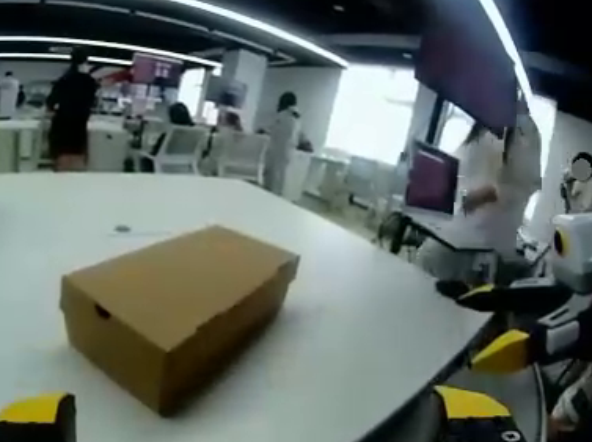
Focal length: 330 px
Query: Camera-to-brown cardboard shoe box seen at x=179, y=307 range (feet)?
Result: ~1.0 feet.
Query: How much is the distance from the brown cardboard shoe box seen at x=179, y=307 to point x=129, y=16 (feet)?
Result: ~20.2 feet.
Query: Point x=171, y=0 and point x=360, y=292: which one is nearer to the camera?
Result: Point x=360, y=292.
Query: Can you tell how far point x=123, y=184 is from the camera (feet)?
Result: ~3.3 feet.
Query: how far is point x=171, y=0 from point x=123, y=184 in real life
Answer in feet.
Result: ~13.8 feet.
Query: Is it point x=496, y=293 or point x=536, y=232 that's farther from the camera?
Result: Point x=536, y=232.
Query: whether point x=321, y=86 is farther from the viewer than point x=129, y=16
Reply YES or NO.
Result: YES.
